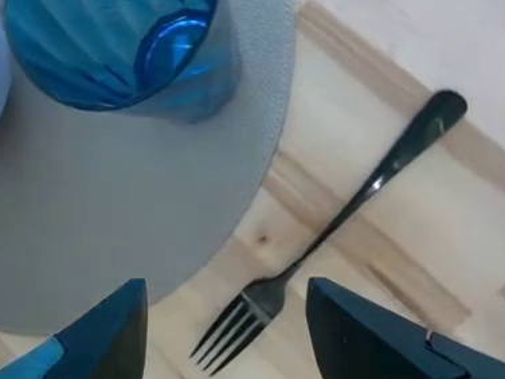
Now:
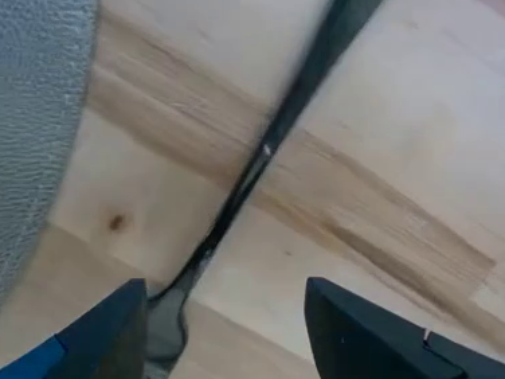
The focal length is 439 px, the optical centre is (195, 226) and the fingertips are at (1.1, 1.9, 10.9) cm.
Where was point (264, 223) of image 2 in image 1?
[333, 256]
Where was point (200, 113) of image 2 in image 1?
[311, 198]
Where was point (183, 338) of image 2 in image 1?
[281, 305]
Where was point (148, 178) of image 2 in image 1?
[281, 222]
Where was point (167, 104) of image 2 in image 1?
[297, 191]
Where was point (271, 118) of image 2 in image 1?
[345, 206]
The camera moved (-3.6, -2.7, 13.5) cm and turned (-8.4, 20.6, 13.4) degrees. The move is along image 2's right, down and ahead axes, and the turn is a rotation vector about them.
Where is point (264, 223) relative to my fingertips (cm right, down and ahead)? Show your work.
Match in image 1: (333, 256)
Lens distortion: small
Without the rotation = (333, 256) rotated by (8.4, -20.6, -13.4) degrees = (168, 178)
Shift in x = 168 - 264 = -96 px
Pixels from centre = 168 - 195 = -27 px
Depth = (focal length × move right - pixels from centre × move ahead) / shift = (439 × (-3.6) - (-27) × 13.5) / (-96) = (-1580.4 - (-364.5)) / (-96) = -1215.9 / (-96) = 12.7 cm
Right of the camera = (x - centre x) × depth / focal length = (264 - 195) × 12.7 / 439 = 2.0 cm
Down from the camera = (y - centre y) × depth / focal length = (223 - 226) × 12.7 / 439 = -0.1 cm
From the fingertips = (right, down, depth) - fingertips = (2.0, -0.1, 12.7) - (1.1, 1.9, 10.9) = (0.9, -2.0, 1.8) cm
Would closing now pinch that exact spot? no
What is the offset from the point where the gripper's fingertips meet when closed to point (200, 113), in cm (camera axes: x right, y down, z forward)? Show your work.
Match in image 1: (311, 198)
Lens distortion: small
Without the rotation = (311, 198) rotated by (8.4, -20.6, -13.4) degrees = (135, 126)
Shift in x = 135 - 200 = -65 px
Pixels from centre = 135 - 195 = -60 px
Depth = (focal length × move right - pixels from centre × move ahead) / shift = (439 × (-3.6) - (-60) × 13.5) / (-65) = (-1580.4 - (-810)) / (-65) = -770.4 / (-65) = 11.9 cm
Right of the camera = (x - centre x) × depth / focal length = (200 - 195) × 11.9 / 439 = 0.1 cm
Down from the camera = (y - centre y) × depth / focal length = (113 - 226) × 11.9 / 439 = -3.1 cm
From the fingertips = (right, down, depth) - fingertips = (0.1, -3.1, 11.9) - (1.1, 1.9, 10.9) = (-1.0, -5.0, 1.0) cm
Would closing now pinch that exact spot? no
